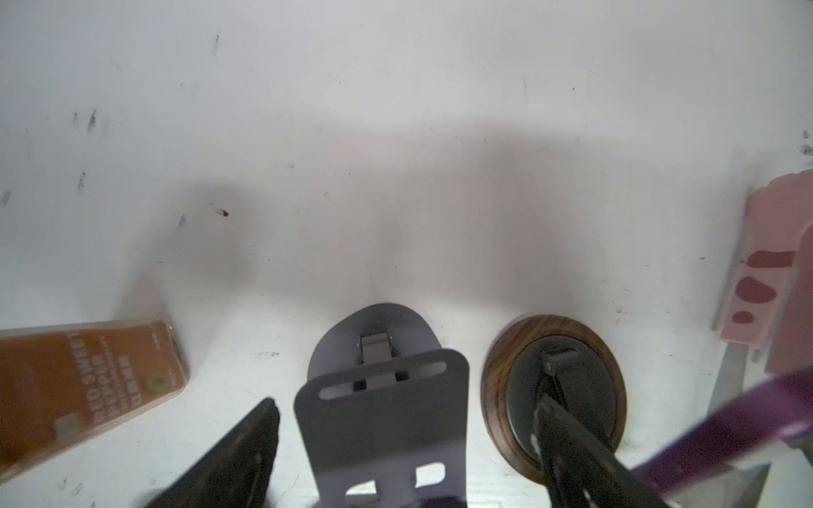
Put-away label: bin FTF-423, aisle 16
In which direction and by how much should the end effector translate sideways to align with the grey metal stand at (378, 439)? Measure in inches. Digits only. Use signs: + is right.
-0.3
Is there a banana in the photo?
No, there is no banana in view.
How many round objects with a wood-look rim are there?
There is one round object with a wood-look rim.
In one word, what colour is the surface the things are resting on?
White
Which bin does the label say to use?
Bin FTF-423
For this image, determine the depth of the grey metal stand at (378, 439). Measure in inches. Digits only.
4.0
